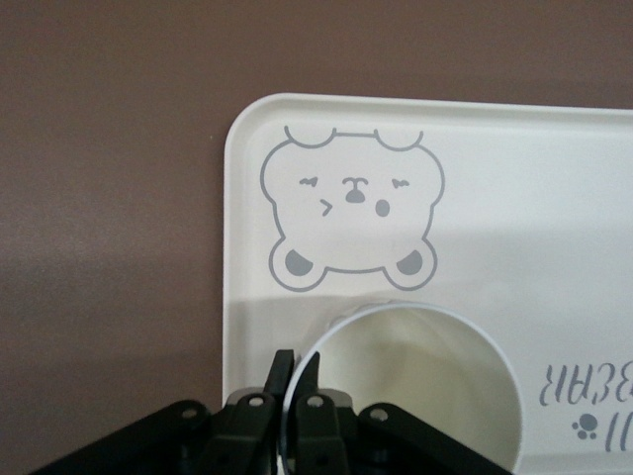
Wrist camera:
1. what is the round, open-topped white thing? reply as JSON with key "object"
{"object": "cup"}
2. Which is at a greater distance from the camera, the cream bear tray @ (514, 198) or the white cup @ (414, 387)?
the cream bear tray
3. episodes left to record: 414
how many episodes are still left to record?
There are 414 episodes left to record.
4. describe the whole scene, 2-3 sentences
A cream tray with rounded corners lies on a plain brown surface, printed with a grey upside-down winking bear face plus some grey lettering and a paw print at the right. A white cup sits at the bottom of the view, and a black gripper reaches in from below with its fingers straddling the cup's rim.
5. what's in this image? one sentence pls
A black gripper has its fingers on either side of the rim of a white cup, over a cream tray on a brown surface.
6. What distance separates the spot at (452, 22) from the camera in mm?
225 mm
